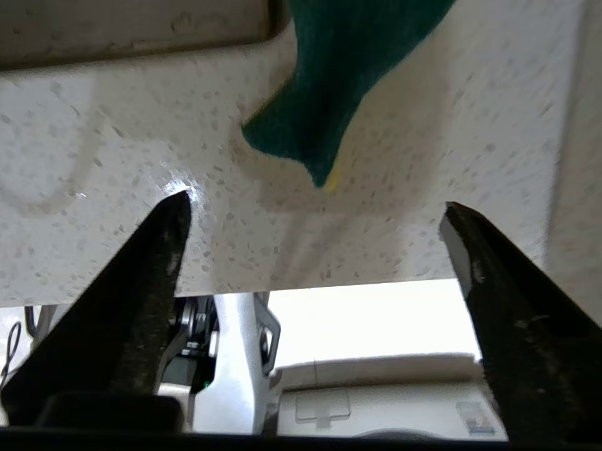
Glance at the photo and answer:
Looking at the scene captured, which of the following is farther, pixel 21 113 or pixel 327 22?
pixel 21 113

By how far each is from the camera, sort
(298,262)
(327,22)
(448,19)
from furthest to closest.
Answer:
1. (298,262)
2. (448,19)
3. (327,22)

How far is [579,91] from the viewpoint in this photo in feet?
0.504

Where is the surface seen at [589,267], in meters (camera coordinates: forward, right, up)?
(0.165, 0.115, -0.017)

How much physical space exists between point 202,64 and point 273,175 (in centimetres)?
5.0

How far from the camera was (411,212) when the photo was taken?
0.173 m

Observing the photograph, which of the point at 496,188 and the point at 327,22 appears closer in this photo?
the point at 327,22

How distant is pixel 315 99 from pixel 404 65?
0.149ft

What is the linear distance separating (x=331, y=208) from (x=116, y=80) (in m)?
0.098

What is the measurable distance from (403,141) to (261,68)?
6.2 cm

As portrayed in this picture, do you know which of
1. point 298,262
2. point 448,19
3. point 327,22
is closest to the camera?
point 327,22

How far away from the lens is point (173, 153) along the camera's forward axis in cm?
16.1

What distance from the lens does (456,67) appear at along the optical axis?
155 mm

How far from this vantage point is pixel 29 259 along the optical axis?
0.571ft

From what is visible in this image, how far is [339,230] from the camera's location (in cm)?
17.5

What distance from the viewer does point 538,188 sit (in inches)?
6.73

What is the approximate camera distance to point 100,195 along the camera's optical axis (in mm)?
166

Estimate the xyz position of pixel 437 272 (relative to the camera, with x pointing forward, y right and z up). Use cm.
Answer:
(18.3, 6.1, -2.1)

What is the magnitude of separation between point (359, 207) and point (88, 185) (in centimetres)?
11.4

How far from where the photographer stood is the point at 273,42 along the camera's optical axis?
0.489ft

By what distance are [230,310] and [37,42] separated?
32.52 inches

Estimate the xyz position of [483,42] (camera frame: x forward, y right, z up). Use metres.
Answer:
(0.152, 0.068, 0.068)
